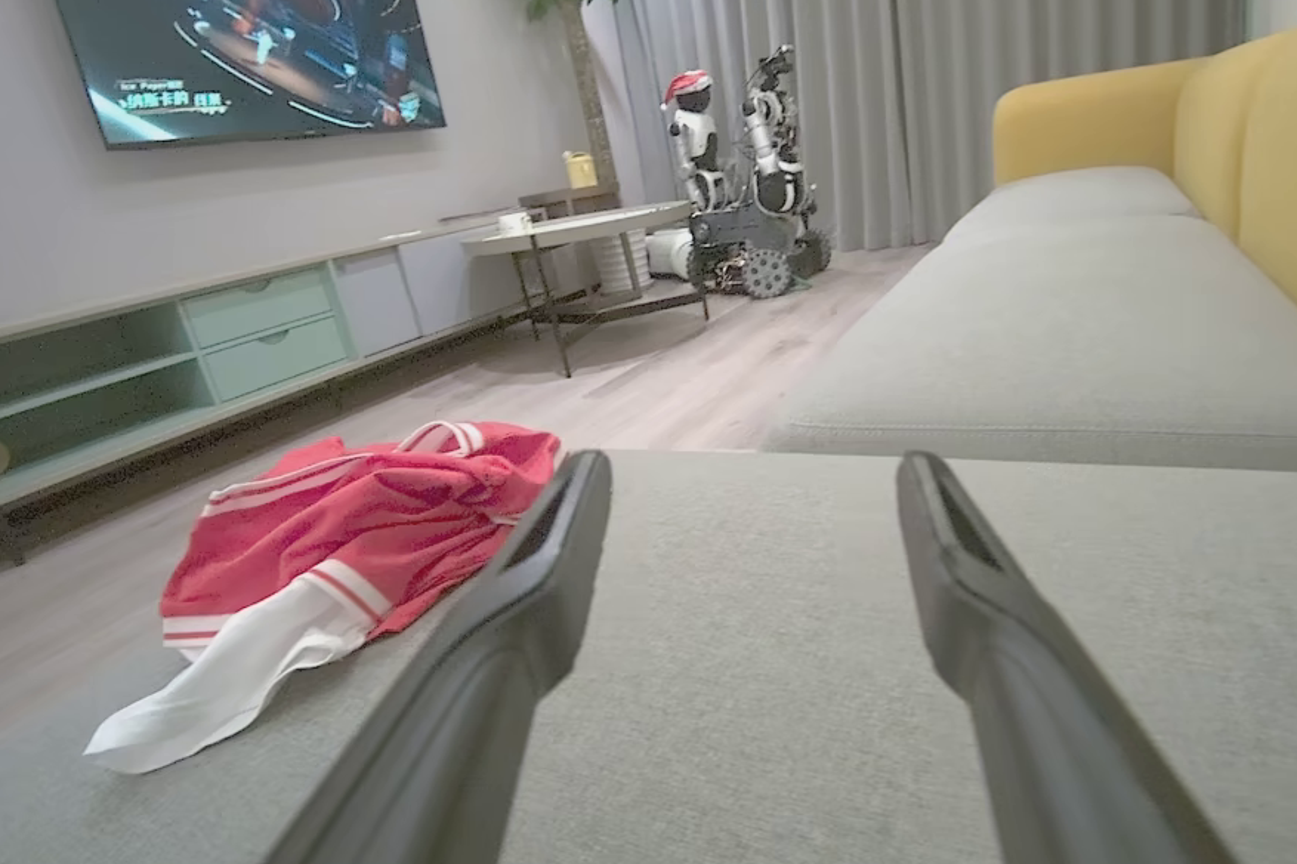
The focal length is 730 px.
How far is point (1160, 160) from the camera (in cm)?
243.6
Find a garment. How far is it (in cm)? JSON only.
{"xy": [337, 543], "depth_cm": 41.2}
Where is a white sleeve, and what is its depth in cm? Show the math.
Pixel: (299, 629)
Edge pixels: (203, 653), (251, 720)
Span in pixels = √((251 − 203)² + (720 − 653)²) = 82 px
Real span ≈ 4.1 cm
Depth = focal length × real span ÷ span in pixels = 730 × 4.1 ÷ 82 = 36.5 cm
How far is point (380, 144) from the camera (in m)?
2.694
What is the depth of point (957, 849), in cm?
23.2
